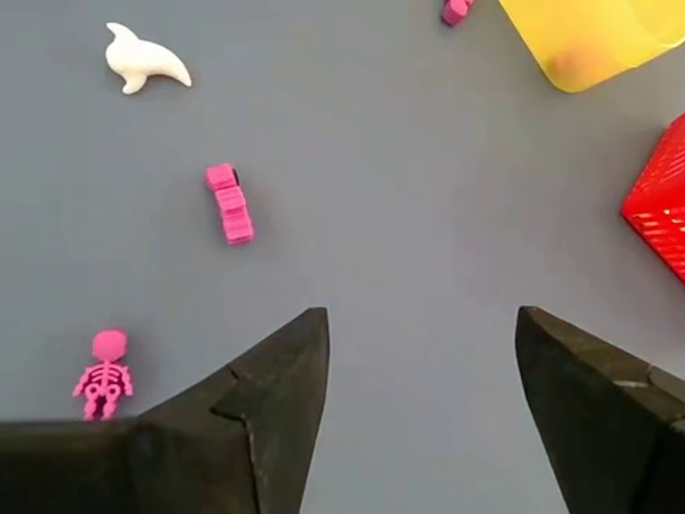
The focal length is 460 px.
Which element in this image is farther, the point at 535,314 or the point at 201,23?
the point at 201,23

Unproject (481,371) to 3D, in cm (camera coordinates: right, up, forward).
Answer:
(7.0, -5.8, 22.9)

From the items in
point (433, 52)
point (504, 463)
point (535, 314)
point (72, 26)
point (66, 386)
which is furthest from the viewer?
point (433, 52)

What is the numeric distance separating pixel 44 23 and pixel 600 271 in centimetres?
29.7

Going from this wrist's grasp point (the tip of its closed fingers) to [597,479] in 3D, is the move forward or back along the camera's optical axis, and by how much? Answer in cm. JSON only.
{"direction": "back", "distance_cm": 3.5}

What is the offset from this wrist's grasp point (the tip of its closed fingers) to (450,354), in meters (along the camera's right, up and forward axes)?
(0.033, -0.030, 0.118)

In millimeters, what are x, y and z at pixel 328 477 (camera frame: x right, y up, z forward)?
(-5, -95, 202)

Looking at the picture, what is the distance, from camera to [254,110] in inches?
8.61

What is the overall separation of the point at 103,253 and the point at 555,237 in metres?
0.224

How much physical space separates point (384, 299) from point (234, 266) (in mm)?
70

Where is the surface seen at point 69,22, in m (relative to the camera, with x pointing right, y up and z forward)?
(-0.113, 0.098, 0.203)

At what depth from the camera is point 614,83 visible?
0.944 feet

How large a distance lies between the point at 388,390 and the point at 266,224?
94 mm

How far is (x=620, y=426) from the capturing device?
6.7 centimetres

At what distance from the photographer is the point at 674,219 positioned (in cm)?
24.1

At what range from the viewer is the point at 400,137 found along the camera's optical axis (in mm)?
238

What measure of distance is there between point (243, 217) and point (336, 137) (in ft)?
0.212

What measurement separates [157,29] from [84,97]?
0.044m

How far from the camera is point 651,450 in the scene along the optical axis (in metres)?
0.061

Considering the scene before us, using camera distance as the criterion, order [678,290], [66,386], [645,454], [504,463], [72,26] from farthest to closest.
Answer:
[678,290] → [504,463] → [72,26] → [66,386] → [645,454]

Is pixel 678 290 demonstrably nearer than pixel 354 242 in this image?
No

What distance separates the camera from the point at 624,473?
6.6 centimetres

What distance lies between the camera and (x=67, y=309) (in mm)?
186

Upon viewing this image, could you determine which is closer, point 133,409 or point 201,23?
point 133,409

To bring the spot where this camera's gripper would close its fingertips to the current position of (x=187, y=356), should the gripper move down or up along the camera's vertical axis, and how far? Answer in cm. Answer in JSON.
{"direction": "down", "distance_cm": 2.2}

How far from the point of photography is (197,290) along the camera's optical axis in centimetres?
20.0

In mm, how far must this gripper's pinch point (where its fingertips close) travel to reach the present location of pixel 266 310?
111
